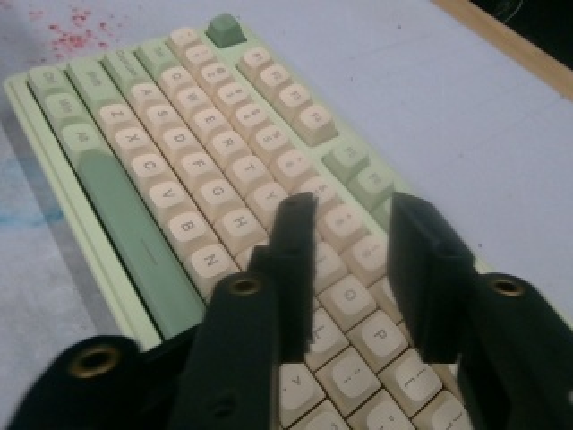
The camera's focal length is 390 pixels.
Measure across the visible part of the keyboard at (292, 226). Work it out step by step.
Actual span ≈ 13.4 cm
Opposite edges: (113, 313), (397, 176)
Span in pixels = √((397 - 113)² + (313 - 176)²) = 315 px
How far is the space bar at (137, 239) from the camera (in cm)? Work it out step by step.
Actual span ≈ 1.7 cm
Opposite edges: (117, 251), (157, 228)
Span in pixels = √((157 - 117)² + (251 - 228)²) = 46 px
Depth = focal length × actual span / span in pixels = 390 × 1.7 / 46 = 14.4 cm
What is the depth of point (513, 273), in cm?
21.6
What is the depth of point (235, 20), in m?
0.24
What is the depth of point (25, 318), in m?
0.16
